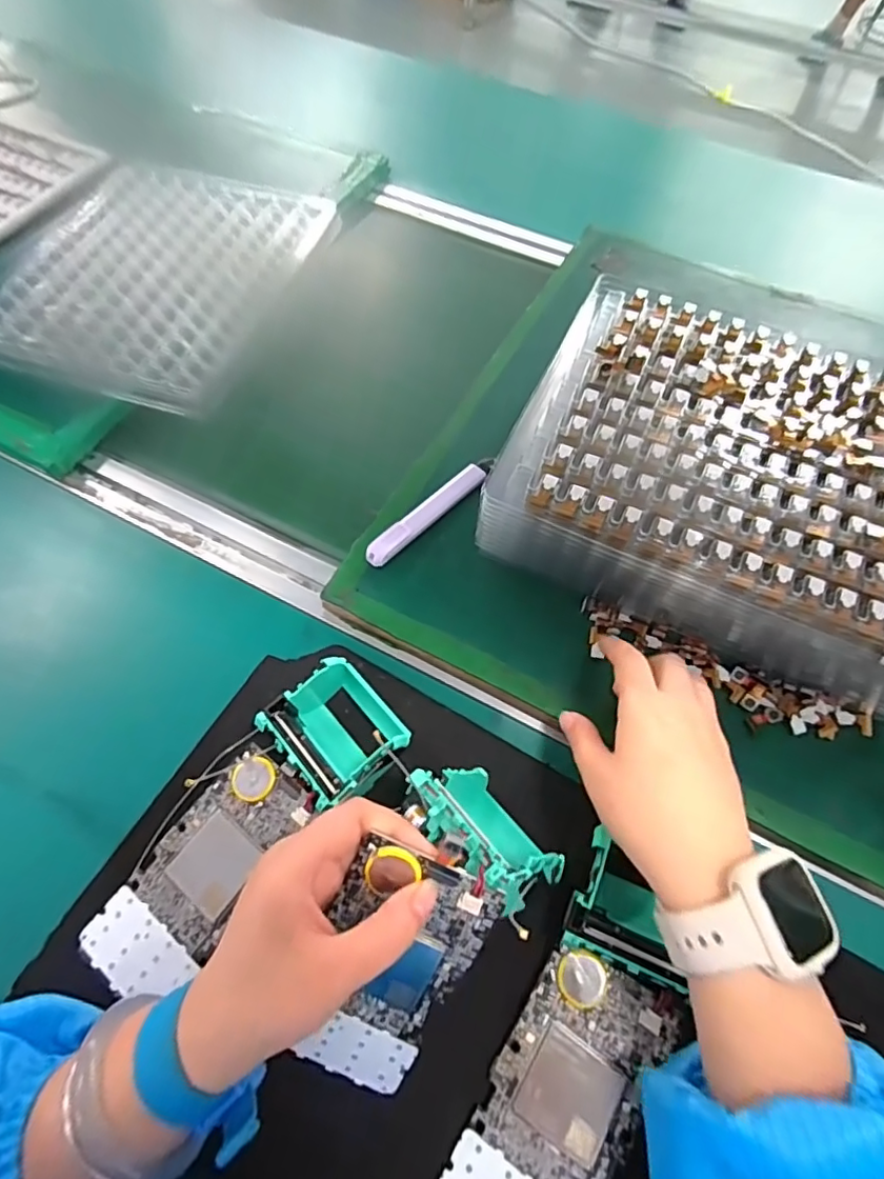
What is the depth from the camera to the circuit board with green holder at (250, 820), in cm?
32.9
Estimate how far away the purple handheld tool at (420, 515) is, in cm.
41.9
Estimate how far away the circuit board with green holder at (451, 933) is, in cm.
27.6
